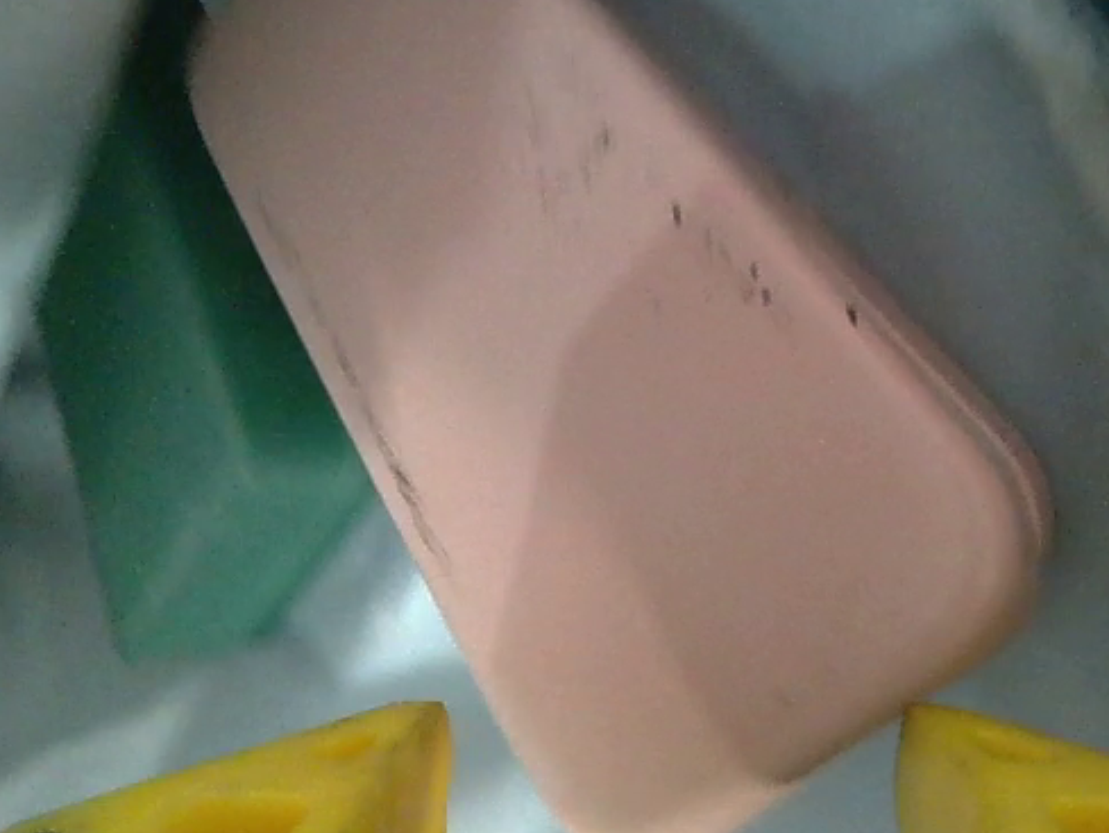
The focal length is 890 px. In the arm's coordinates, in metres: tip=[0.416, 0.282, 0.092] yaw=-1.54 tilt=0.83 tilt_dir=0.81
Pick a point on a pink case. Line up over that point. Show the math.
Pink case: at (713, 516)
Spot straight below the gripper: (687, 742)
Gap right in the picture ~ 0.005 m
Gap up in the picture ~ 0.024 m
Picture right, in the arm's axes = (cos(yaw), sin(yaw)) = (cos(-1.54), sin(-1.54)) = (0.031, -1.000)
Picture up, in the arm's axes = (-sin(yaw), cos(yaw)) = (1.000, 0.031)
Move = gap right * picture right + gap up * picture up = 0.005 * (0.031, -1.000) + 0.024 * (1.000, 0.031) = (0.024, -0.004) m
Goal = tip + move = (0.416, 0.282) + (0.024, -0.004) = (0.440, 0.278) m
Length of the move = sqrt(0.024**2 + (-0.004)**2) = 0.024 m
Lined up before moving (within 0.02 m)? 0.024 >= 0.02, so no
